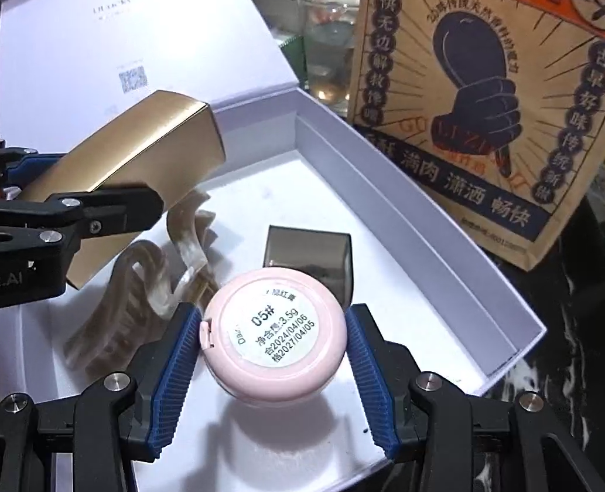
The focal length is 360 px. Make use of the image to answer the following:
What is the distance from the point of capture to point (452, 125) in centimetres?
17.8

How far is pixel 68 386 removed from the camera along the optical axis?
15.8 cm

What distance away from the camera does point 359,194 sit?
0.22 meters

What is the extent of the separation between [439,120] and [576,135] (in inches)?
3.08

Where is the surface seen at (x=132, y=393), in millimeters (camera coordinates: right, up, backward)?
(-39, -36, -74)

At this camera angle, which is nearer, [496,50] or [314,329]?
[314,329]

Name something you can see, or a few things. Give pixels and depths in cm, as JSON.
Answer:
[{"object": "dark translucent cap", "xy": [310, 261], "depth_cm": 17.0}, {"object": "round pink compact", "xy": [275, 340], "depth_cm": 11.0}, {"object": "brown paper bag", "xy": [503, 68], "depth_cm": 14.0}]

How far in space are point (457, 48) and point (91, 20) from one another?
263mm

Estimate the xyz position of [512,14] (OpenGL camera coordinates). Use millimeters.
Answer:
(100, 102, -120)

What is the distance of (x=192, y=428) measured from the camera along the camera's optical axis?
0.15 meters

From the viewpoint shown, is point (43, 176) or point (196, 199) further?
point (196, 199)

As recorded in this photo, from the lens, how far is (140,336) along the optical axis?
17.0 centimetres

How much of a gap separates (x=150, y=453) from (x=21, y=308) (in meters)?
0.15

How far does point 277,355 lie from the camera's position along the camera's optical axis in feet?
0.35

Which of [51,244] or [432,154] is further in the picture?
[432,154]

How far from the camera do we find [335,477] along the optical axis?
0.14 meters

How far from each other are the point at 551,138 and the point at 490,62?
0.160 ft

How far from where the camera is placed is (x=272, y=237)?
0.583ft
